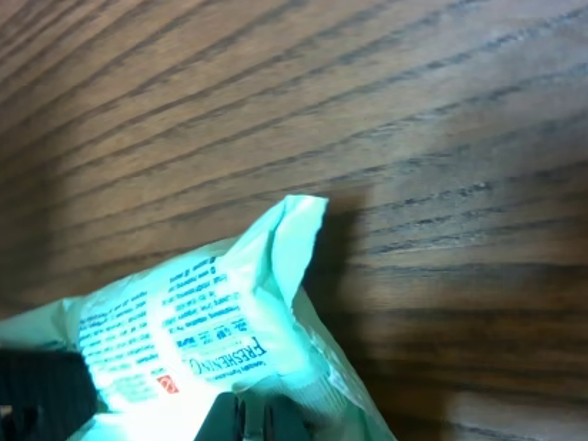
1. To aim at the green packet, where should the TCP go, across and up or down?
Left by 1.3 centimetres, then up by 1.8 centimetres.
